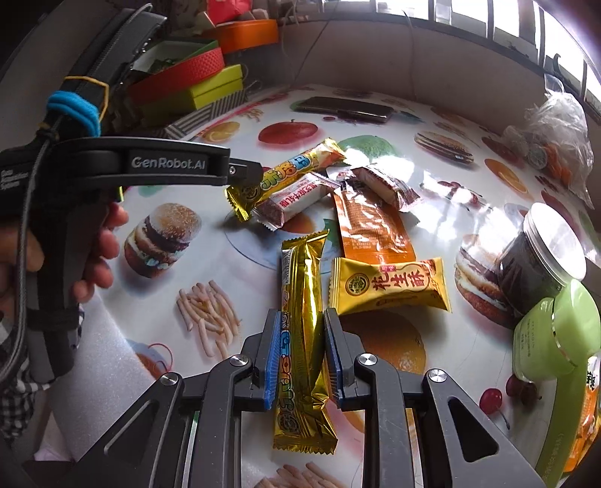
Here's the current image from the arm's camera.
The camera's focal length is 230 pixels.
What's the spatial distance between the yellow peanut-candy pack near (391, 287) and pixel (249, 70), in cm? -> Around 61.2 centimeters
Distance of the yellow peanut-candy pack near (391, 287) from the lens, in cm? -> Around 12.3 centimeters
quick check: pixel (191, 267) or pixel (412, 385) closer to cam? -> Pixel (412, 385)
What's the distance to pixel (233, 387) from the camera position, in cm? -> Around 6.5 centimeters
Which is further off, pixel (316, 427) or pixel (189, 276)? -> Pixel (189, 276)
